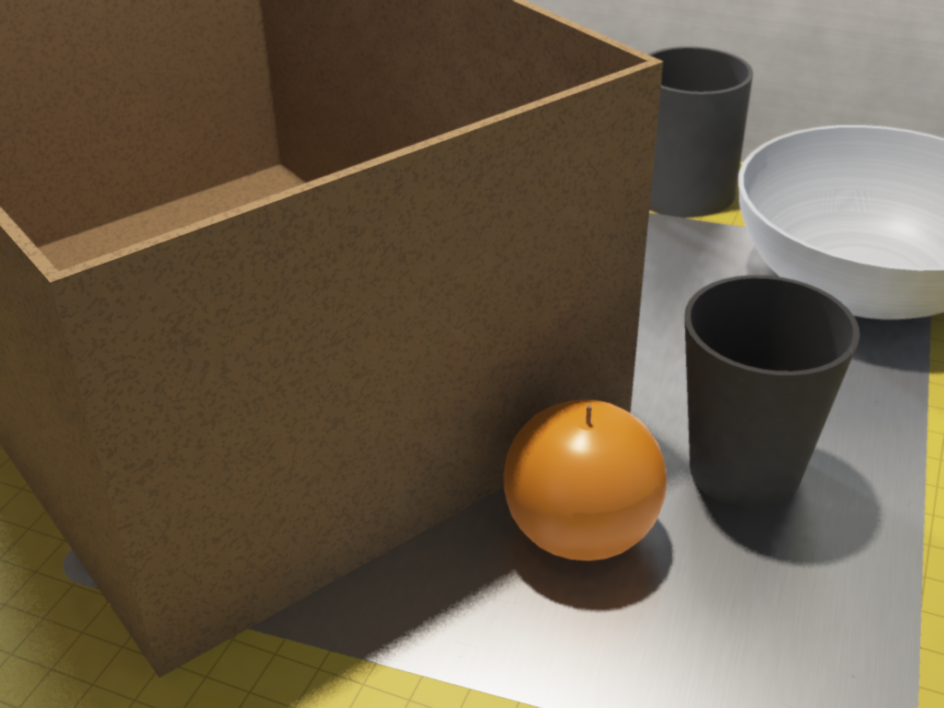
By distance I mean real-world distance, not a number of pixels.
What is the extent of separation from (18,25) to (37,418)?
0.336 metres

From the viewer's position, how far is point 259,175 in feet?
3.014

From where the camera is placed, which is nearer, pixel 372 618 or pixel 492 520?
pixel 372 618

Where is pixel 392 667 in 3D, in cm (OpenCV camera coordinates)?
(-3.7, 14.6, 54.6)

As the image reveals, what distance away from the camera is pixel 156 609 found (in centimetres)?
52.0

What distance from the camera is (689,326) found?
1.919 ft

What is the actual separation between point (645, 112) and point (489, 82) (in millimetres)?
130

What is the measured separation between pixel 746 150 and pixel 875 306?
54.0 cm

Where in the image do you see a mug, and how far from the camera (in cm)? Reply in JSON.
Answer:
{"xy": [699, 130], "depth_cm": 82.4}

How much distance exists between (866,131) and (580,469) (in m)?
0.415

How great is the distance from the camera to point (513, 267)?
55.8 centimetres

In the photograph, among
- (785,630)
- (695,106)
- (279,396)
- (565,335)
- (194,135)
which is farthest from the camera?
(194,135)

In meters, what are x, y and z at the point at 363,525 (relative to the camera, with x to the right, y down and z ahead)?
(-0.054, 0.085, 0.582)

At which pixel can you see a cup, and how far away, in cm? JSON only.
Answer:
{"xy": [755, 407], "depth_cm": 57.2}

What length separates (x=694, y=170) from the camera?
84.3 cm

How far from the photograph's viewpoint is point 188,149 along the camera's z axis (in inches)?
34.45

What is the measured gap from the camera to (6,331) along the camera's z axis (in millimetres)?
516

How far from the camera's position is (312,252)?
0.477 meters

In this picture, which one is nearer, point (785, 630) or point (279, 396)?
point (279, 396)
